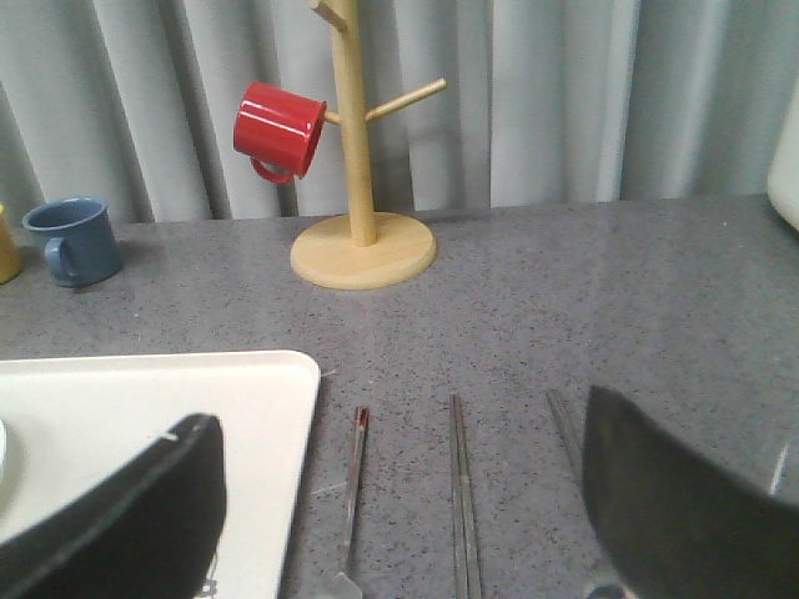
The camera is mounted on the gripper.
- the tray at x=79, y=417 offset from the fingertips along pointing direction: 10.9 in
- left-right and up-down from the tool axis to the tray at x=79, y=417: left: 9.0 in, down: 6.7 in
